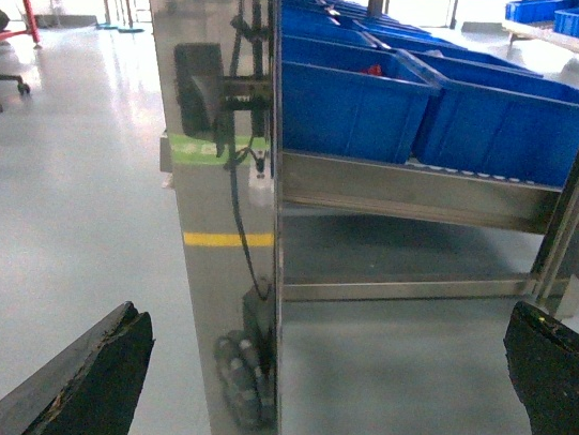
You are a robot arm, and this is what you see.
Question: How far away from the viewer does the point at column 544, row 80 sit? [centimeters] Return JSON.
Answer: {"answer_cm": 111.1}

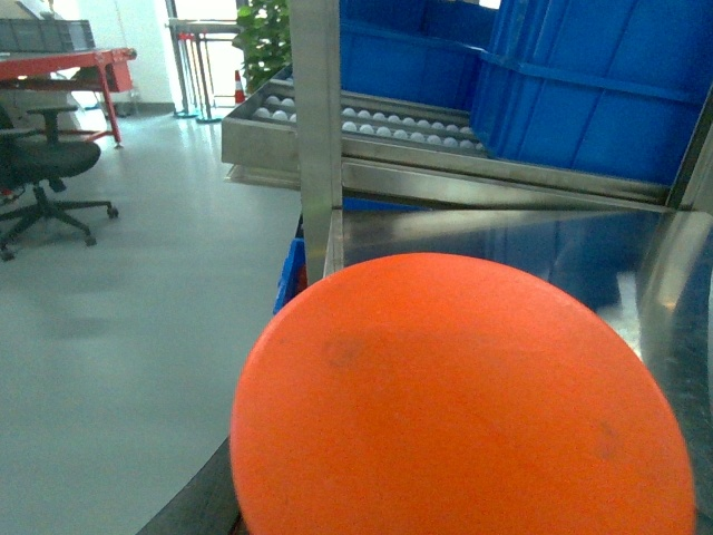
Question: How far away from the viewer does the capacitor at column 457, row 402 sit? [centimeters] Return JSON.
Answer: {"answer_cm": 6.4}

